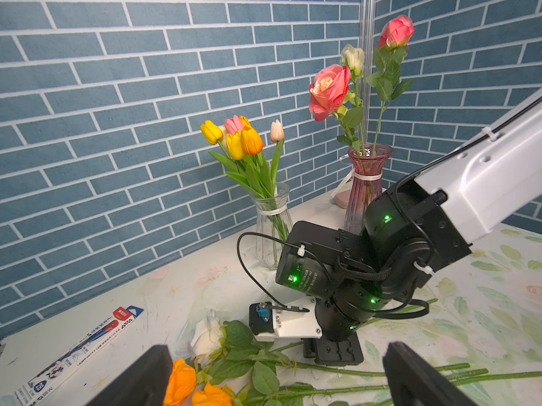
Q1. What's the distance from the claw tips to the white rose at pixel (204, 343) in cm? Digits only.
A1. 30.1

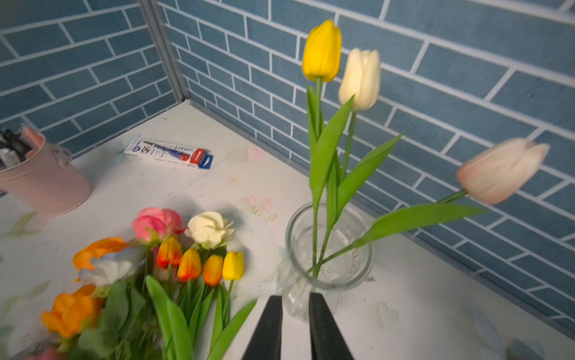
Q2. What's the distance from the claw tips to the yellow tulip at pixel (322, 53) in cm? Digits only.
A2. 16.7

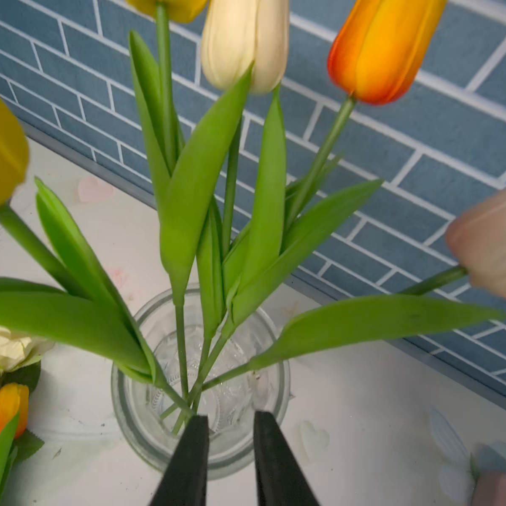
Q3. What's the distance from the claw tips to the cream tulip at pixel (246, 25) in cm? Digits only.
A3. 13.1

